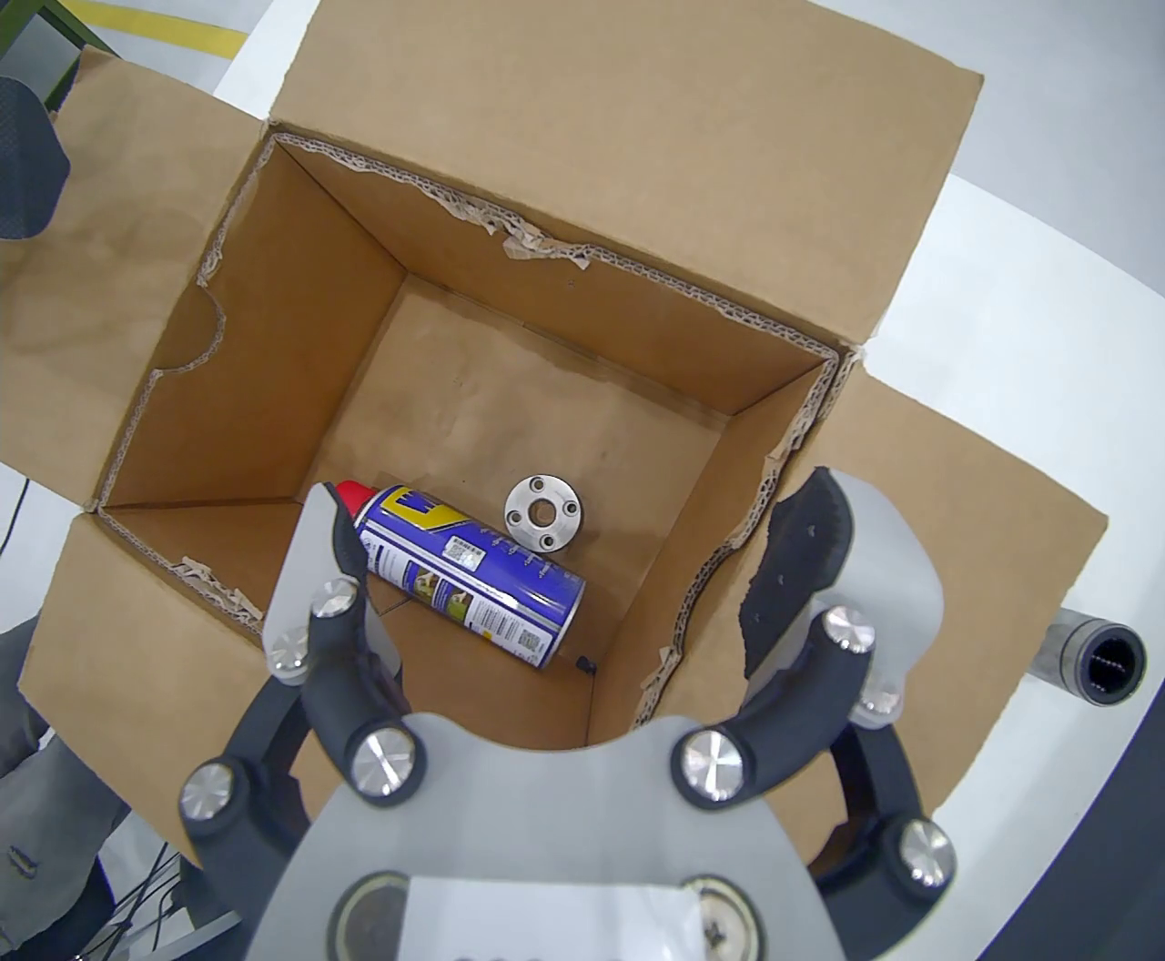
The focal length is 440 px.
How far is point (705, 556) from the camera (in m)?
0.205
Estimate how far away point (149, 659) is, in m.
0.200
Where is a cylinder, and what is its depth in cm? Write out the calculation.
Position in the image: (479, 579)
Endpoints: (426, 603), (473, 519)
Apparent span = √((473 - 426)² + (603 - 519)²) = 96 px
Real span ≈ 6.2 cm
Depth = focal length × real span / apparent span = 440 × 6.2 / 96 = 28.4 cm
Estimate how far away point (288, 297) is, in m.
0.280
